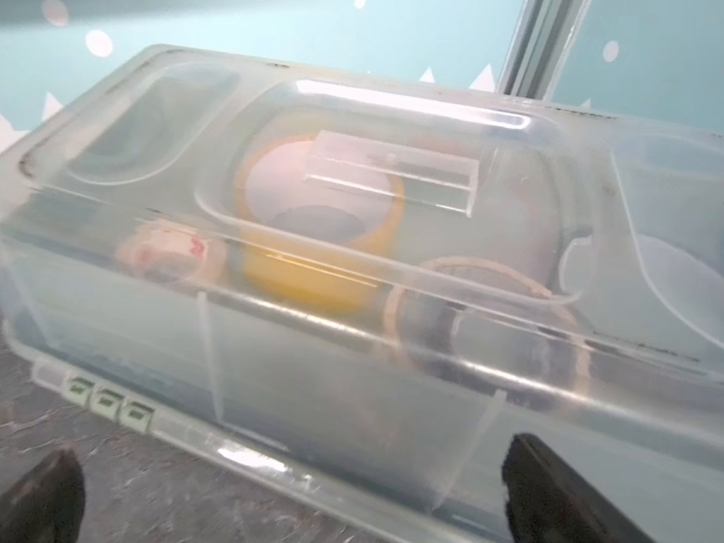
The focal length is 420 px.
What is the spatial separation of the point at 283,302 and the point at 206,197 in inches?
2.52

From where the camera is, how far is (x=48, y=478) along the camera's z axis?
77 mm

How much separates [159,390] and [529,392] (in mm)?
184

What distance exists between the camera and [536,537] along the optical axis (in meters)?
0.097

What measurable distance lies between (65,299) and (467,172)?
0.214 m

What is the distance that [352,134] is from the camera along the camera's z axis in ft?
0.772

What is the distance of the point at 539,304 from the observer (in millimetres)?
170

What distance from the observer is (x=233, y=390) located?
0.209m

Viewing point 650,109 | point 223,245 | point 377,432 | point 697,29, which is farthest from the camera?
point 650,109

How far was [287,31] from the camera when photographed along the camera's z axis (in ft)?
1.211

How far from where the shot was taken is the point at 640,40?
363mm

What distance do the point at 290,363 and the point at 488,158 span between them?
0.455 ft

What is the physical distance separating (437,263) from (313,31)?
0.292 m

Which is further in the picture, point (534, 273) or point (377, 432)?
point (377, 432)

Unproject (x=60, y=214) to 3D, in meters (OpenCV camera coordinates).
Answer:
(-0.138, -0.024, 0.171)

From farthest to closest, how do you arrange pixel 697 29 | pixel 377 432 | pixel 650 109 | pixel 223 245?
pixel 650 109
pixel 697 29
pixel 377 432
pixel 223 245

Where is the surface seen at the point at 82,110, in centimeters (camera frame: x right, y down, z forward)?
(-16.8, -9.0, 22.4)

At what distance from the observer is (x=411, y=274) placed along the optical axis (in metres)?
0.169

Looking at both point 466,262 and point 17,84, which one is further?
point 17,84

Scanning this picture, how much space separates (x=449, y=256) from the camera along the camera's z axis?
18.1 cm

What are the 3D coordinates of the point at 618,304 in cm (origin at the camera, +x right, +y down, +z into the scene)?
(9.0, 1.0, 17.4)

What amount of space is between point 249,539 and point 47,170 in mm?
256
